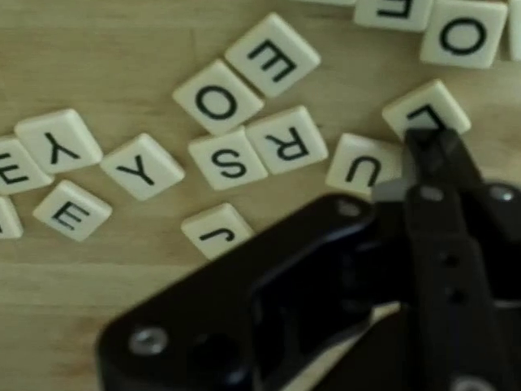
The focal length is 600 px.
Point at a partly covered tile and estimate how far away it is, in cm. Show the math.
Pixel: (427, 106)
Edge pixels: (397, 134), (456, 101)
Span in the image = √((456 − 397)² + (134 − 101)²) = 68 px
Physical span ≈ 1.9 cm
Distance from the camera = focal length × physical span ÷ span in the image = 600 × 1.9 ÷ 68 = 16.8 cm
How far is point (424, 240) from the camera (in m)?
0.103
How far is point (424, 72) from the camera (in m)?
0.162
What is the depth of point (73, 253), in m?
0.207
